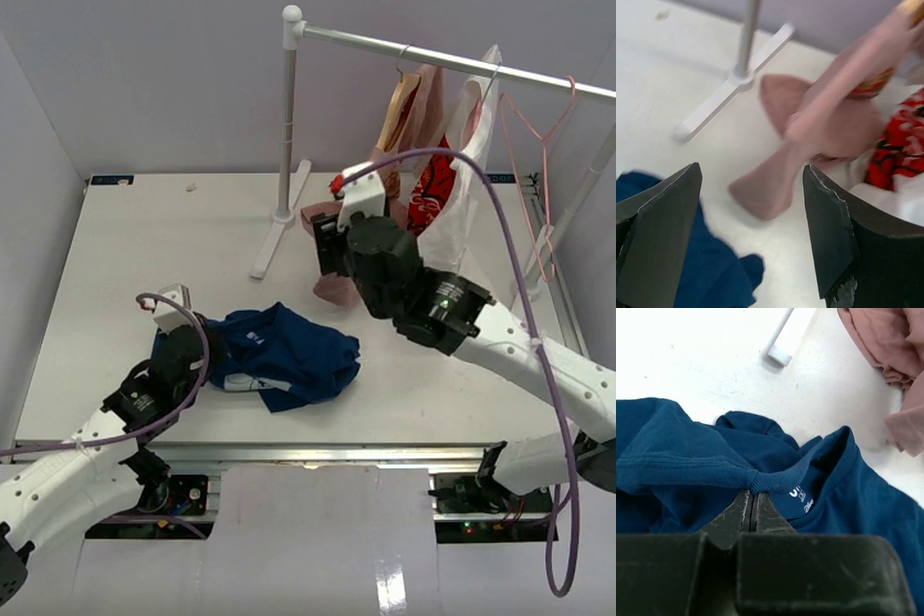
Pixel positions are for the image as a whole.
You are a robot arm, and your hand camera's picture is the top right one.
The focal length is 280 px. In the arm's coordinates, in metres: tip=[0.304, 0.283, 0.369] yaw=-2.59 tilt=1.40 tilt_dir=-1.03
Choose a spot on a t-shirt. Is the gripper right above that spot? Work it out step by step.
T-shirt: pixel (712, 272)
Spot straight below the gripper: (740, 255)
Offset right in the image ≈ -0.036 m
Offset up in the image ≈ -0.031 m
Image right, in the arm's axes = (cos(yaw), sin(yaw)) = (cos(-2.59), sin(-2.59)) = (-0.852, -0.524)
Image up, in the arm's axes = (-sin(yaw), cos(yaw)) = (0.524, -0.852)
Move = offset right × image right + offset up × image up = -0.036 × (-0.852, -0.524) + (-0.031) × (0.524, -0.852) = (0.014, 0.045) m
Target = tip + move = (0.304, 0.283) + (0.014, 0.045) = (0.318, 0.328) m
Distance to move = √(0.014² + 0.045²) = 0.047 m
Lined up (within 0.02 m)? 0.047 ≥ 0.02, so no
